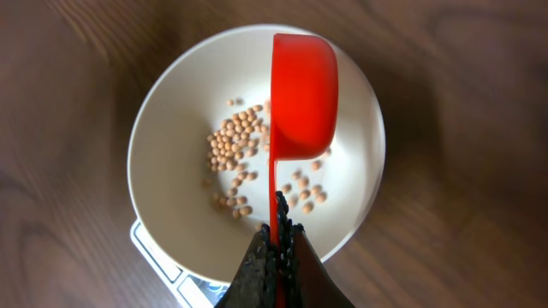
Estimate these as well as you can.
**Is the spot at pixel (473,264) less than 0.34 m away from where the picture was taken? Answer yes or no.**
yes

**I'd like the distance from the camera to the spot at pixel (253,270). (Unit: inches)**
2.8 in

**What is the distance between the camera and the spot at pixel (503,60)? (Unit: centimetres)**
24.2 cm

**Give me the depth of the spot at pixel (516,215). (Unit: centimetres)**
21.4 cm

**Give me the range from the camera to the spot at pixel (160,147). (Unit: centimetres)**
21.2 cm

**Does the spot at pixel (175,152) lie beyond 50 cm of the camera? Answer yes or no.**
no

